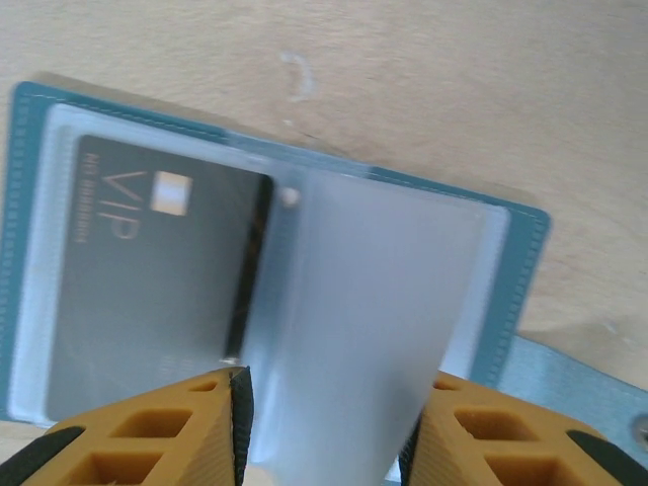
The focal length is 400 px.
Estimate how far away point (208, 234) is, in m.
0.114
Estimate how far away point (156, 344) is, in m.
0.120
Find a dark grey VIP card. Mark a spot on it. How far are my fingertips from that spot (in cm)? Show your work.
Where the fingertips would meet: pixel (324, 384), depth ≈ 9.4 cm
Dark grey VIP card: pixel (165, 232), depth ≈ 11.4 cm
Forward = object depth - fingertip depth = 11.4 - 9.4 = 2.0 cm
Right of the fingertips ≈ -4.5 cm
Down from the fingertips ≈ -3.6 cm
Straight-line distance = sqrt(forward^2 + right^2 + down^2) = sqrt(2.0^2 + (-4.5)^2 + (-3.6)^2) = 6.1 cm
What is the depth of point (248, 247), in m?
0.115
